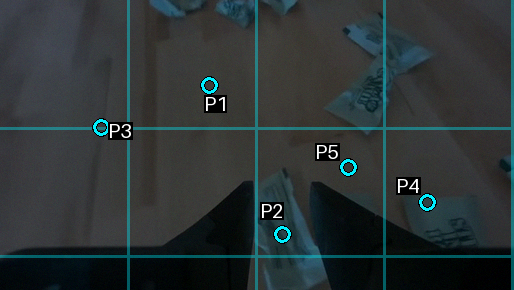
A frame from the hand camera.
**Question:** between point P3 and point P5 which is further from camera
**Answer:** point P3

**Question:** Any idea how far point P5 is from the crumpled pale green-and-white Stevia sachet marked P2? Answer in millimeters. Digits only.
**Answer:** 53

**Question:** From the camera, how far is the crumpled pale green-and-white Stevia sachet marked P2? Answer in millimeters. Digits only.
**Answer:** 132

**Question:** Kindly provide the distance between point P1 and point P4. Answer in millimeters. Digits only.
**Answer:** 158

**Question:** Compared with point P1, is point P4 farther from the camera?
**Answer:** no

